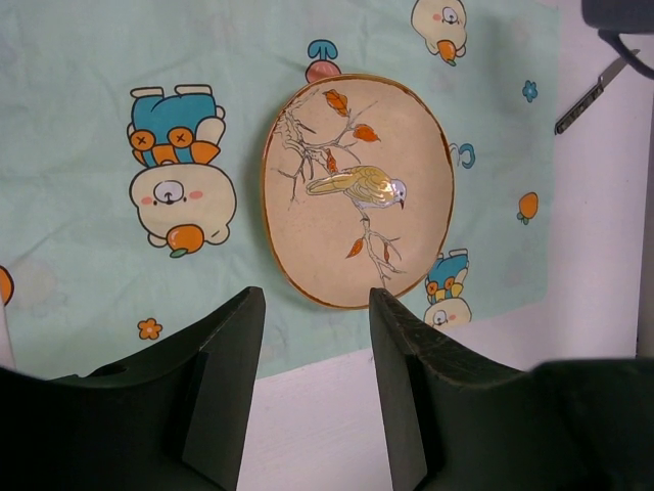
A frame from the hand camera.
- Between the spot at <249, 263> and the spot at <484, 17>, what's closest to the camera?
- the spot at <249, 263>
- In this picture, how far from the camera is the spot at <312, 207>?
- about 13.1 inches
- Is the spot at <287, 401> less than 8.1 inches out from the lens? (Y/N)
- N
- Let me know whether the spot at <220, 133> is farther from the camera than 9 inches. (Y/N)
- Y
